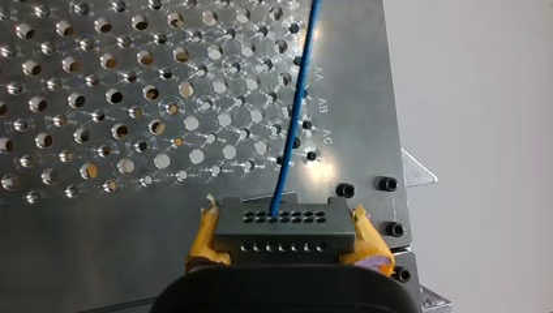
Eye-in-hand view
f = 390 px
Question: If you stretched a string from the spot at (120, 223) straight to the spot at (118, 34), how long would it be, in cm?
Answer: 10.8 centimeters

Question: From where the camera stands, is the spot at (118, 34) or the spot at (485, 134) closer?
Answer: the spot at (118, 34)

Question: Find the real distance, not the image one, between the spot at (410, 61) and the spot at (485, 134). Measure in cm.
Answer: 8.0 centimeters

